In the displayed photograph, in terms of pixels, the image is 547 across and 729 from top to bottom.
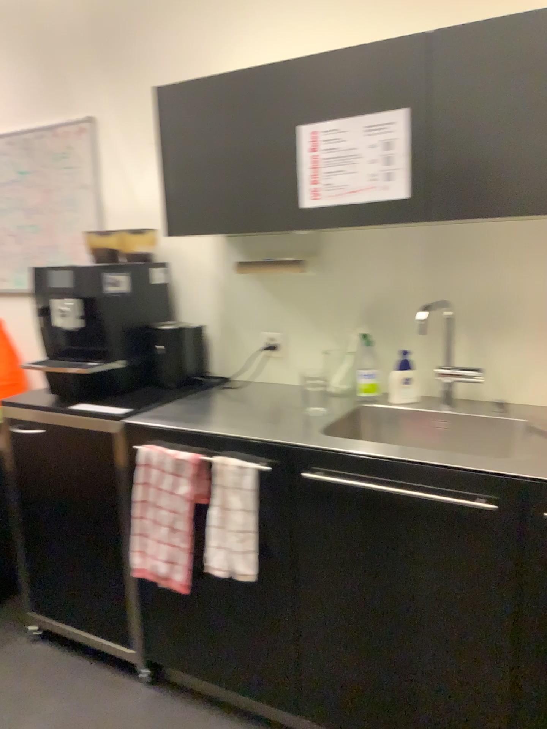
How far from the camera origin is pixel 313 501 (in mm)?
1541

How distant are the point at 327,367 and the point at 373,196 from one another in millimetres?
720

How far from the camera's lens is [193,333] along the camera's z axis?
2.16m

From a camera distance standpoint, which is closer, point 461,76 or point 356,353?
point 461,76

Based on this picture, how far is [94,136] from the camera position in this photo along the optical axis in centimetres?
246

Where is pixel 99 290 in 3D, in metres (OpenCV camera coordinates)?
(-0.59, -0.23, 2.09)

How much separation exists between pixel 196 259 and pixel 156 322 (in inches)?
12.2

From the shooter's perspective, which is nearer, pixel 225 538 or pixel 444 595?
pixel 444 595

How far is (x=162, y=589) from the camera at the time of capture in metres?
1.88

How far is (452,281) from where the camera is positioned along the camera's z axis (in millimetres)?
1871

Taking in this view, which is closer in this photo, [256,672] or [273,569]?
[273,569]

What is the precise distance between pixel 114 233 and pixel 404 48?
1.30 m

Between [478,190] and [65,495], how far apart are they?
61.4 inches

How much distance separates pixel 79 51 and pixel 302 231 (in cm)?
124

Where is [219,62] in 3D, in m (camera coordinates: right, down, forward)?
(-0.18, -1.01, 2.10)

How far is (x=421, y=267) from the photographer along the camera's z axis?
1913 mm

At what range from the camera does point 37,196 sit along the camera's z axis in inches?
104

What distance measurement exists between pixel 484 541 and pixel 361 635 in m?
0.43

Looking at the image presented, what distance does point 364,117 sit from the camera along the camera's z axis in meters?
1.57

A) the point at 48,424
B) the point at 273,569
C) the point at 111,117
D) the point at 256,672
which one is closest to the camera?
the point at 273,569

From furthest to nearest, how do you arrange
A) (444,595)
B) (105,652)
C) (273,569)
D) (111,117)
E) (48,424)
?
(111,117), (105,652), (48,424), (273,569), (444,595)

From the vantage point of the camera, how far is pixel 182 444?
5.62 feet

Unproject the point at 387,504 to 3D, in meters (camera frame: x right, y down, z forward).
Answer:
(0.27, 0.35, 1.44)
